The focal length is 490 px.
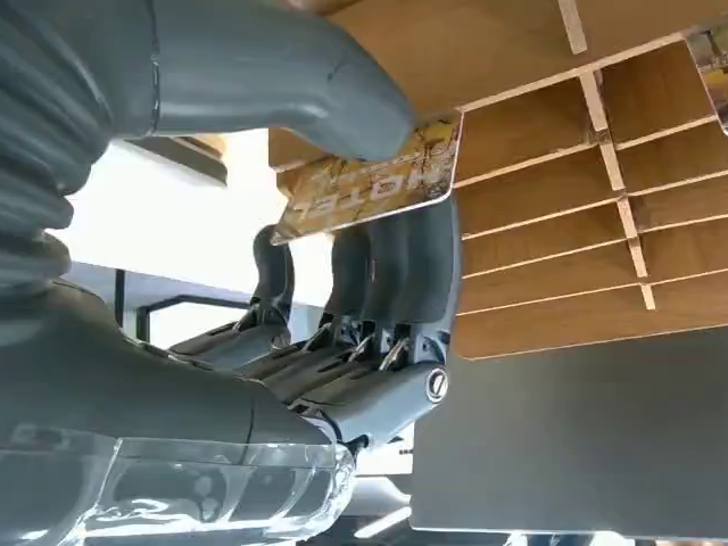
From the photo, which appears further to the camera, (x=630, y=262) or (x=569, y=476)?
(x=569, y=476)

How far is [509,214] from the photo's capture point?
6.71 inches

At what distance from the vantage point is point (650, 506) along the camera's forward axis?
0.821ft

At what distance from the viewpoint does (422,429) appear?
0.351 meters

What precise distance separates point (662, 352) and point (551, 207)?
0.598 feet

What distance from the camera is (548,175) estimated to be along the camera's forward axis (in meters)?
0.166

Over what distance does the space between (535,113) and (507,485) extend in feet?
0.791

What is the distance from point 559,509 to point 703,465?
0.081 meters

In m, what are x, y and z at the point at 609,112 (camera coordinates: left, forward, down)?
(-0.072, 0.139, -0.047)

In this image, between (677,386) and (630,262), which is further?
(677,386)

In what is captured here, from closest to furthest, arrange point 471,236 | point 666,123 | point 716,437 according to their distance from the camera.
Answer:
point 666,123 → point 471,236 → point 716,437

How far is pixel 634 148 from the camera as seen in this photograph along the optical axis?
0.495ft

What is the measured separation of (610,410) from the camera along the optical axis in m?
0.284

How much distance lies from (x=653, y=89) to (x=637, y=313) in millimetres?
107

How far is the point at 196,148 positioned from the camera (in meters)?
0.305

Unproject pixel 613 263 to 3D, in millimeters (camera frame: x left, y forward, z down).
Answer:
(-100, 189, -4)

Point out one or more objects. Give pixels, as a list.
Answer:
- card (372, 183)

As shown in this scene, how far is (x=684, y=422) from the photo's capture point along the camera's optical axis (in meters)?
0.259
